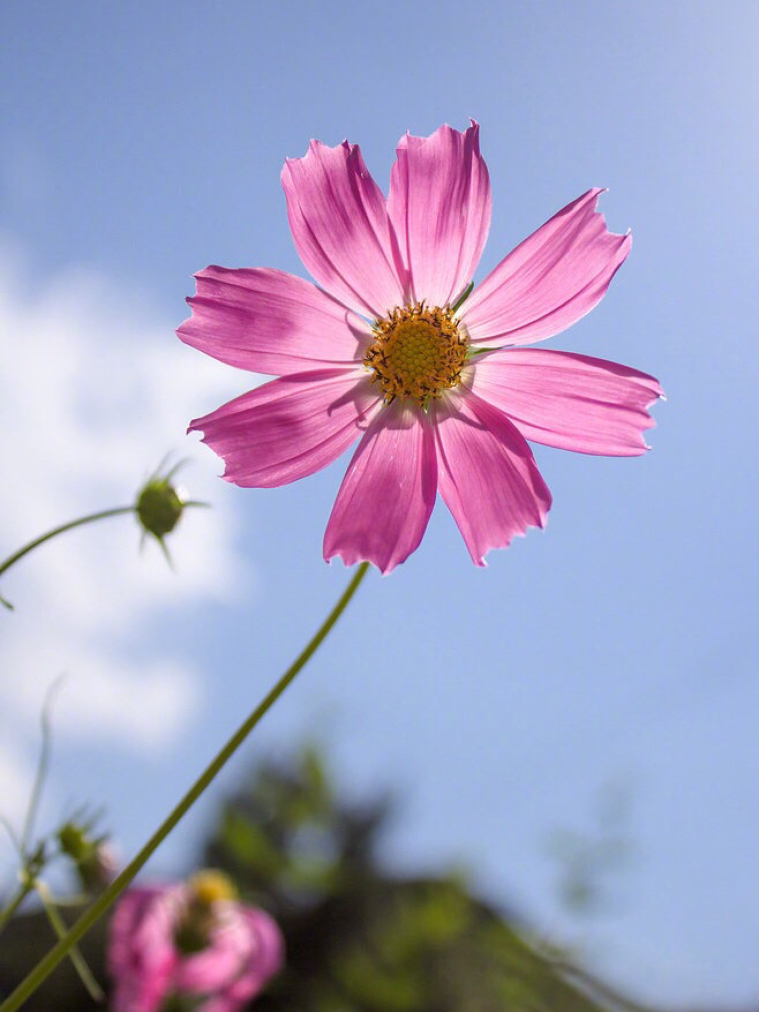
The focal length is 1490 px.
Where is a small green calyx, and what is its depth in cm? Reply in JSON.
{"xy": [161, 506], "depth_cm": 22.1}
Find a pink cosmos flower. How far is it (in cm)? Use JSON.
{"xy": [416, 352], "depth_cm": 24.1}
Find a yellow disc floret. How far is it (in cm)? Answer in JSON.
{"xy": [416, 353], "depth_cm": 24.1}
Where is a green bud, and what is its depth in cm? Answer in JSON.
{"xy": [87, 854], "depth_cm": 22.5}
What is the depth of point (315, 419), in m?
0.232
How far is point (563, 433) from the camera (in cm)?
22.3
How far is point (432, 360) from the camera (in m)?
0.240
